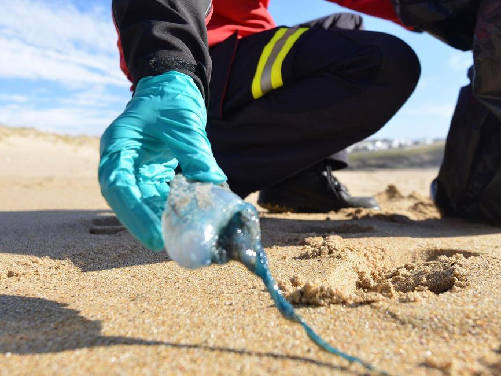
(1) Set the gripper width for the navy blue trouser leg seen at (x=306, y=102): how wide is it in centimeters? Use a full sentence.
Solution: For the navy blue trouser leg seen at (x=306, y=102), the width is 23.6 centimetres.
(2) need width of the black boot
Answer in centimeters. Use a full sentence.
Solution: From the image, the width of the black boot is estimated at 9.5 centimetres.
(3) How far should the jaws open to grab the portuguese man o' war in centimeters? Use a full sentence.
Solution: The portuguese man o' war is approximately 7.2 centimetres in width.
